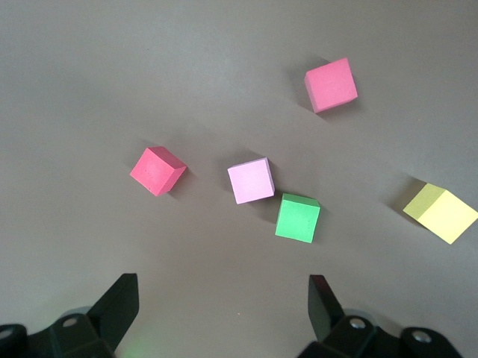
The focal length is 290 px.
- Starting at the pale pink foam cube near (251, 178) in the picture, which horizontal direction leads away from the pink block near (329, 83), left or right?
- left
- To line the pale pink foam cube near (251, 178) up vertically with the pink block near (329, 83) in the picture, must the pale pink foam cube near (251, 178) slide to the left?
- no
